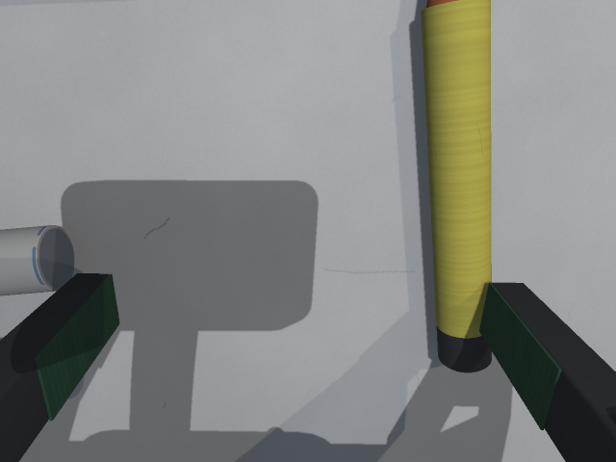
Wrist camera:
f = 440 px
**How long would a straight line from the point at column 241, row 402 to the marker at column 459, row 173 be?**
0.102m

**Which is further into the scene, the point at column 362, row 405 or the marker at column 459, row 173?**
the point at column 362, row 405

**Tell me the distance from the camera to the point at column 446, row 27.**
0.100m

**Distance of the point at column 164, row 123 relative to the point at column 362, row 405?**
0.111m

